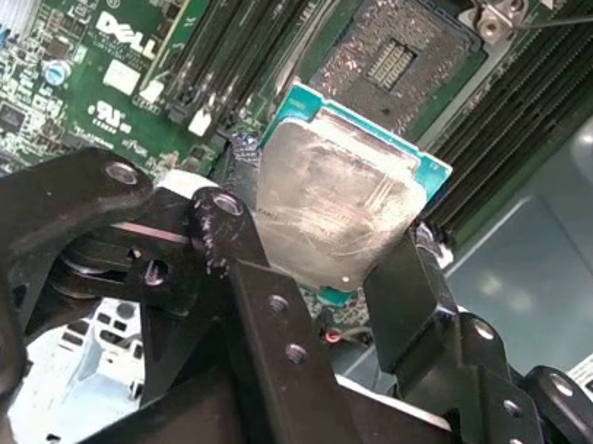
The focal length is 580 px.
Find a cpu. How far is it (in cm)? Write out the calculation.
Pixel: (339, 197)
Edge pixels: (260, 157), (398, 237)
Apparent span = √((398 − 260)² + (237 − 157)²) = 160 px
Actual span ≈ 4.1 cm
Depth = focal length × actual span / apparent span = 580 × 4.1 / 160 = 14.9 cm
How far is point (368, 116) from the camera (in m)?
0.258
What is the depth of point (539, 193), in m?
0.269
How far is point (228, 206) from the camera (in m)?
0.113
